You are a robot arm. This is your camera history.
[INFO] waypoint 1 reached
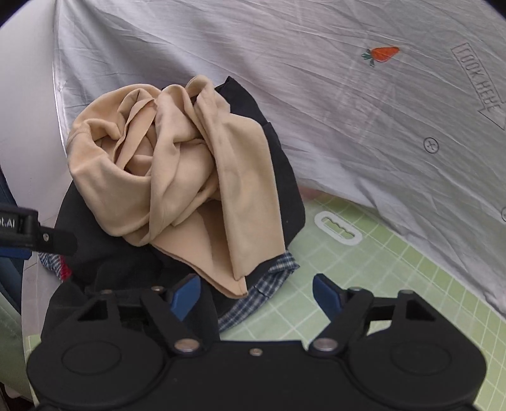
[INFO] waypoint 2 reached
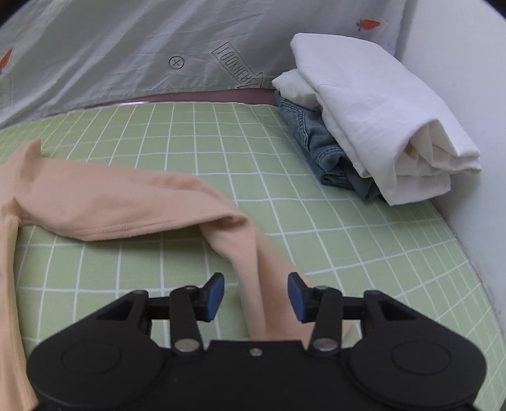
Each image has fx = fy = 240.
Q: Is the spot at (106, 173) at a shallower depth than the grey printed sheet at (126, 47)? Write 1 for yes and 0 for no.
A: 1
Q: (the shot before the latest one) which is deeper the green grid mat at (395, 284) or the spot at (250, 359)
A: green grid mat at (395, 284)
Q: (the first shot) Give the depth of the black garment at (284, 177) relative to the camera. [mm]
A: 329
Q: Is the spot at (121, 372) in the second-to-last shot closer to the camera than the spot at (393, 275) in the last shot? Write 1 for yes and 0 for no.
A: 1
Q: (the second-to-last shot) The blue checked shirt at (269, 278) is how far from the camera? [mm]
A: 299
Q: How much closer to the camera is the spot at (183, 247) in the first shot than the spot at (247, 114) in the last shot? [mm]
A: 204
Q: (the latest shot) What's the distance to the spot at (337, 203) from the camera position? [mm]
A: 279
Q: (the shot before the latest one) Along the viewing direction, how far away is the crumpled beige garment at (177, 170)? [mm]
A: 170
